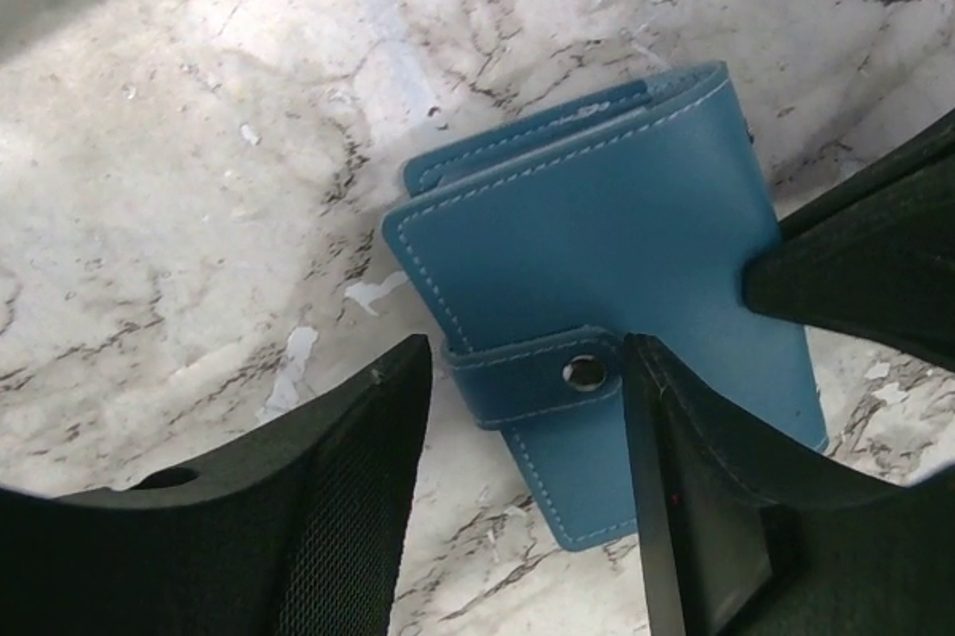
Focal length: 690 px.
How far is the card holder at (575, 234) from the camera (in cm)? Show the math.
Real span ≈ 6.7 cm
Edge pixels: (454, 369), (742, 266)
Span in pixels = √((742 - 454)² + (369 - 266)²) = 306 px
Distance from the camera = focal length · real span / span in pixels = 690 · 6.7 / 306 = 15.1 cm
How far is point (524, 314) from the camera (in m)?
0.150
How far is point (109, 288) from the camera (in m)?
0.149
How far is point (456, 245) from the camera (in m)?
0.142
